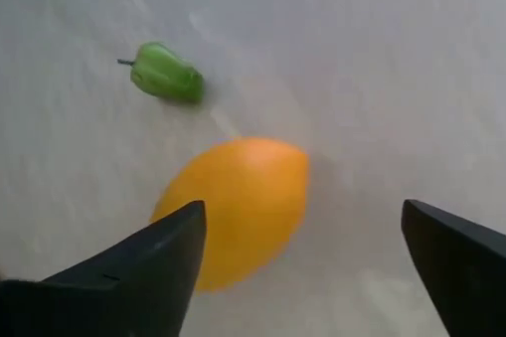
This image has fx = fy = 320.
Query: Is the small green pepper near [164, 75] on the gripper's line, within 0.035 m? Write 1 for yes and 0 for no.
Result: 0
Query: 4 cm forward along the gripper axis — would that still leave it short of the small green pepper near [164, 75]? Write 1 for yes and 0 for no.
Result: 1
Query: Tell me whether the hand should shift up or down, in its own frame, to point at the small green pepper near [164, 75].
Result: up
